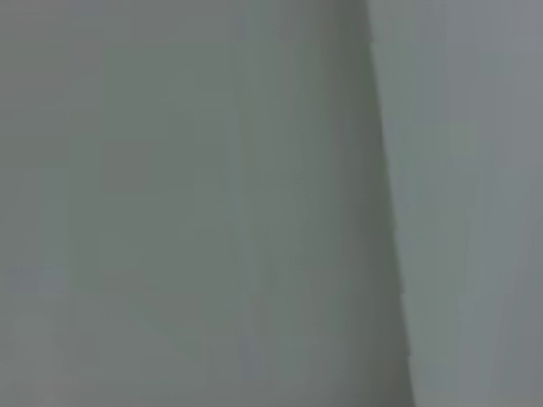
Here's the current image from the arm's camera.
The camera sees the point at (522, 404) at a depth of 76.8 centimeters.
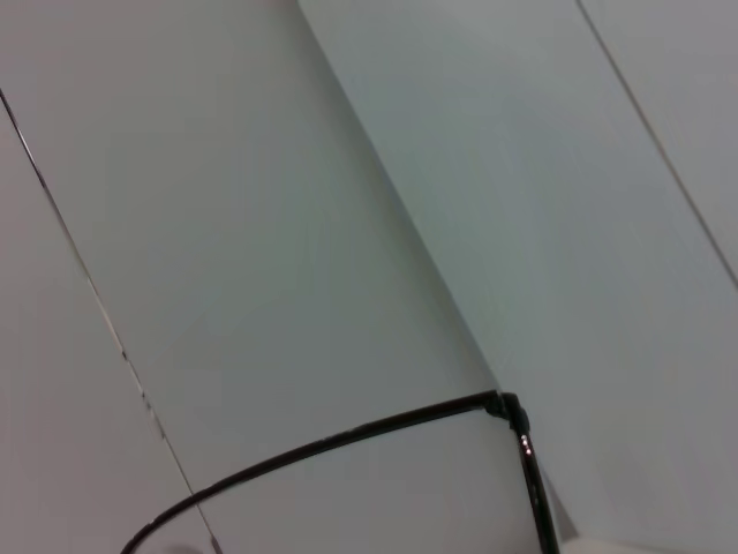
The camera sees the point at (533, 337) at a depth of 70.9 centimeters.
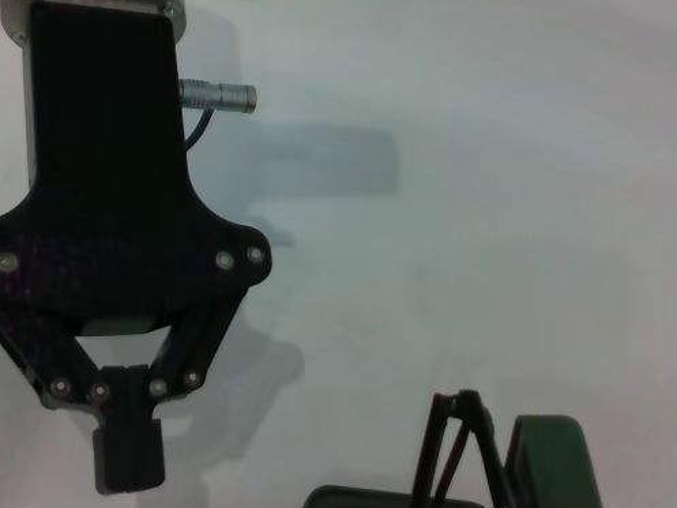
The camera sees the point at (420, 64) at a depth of 50.1 centimeters.
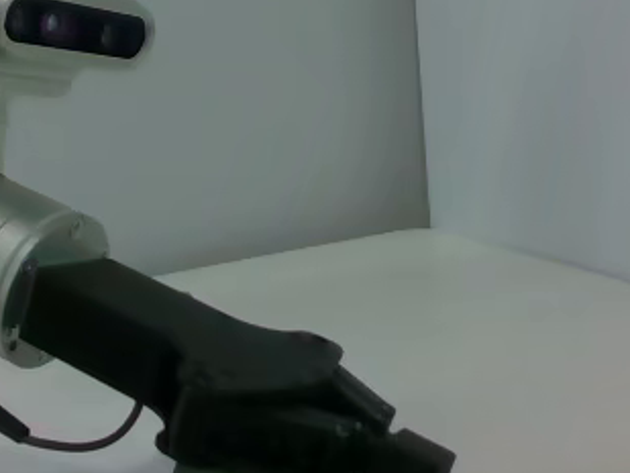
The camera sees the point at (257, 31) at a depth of 92.7 centimeters.
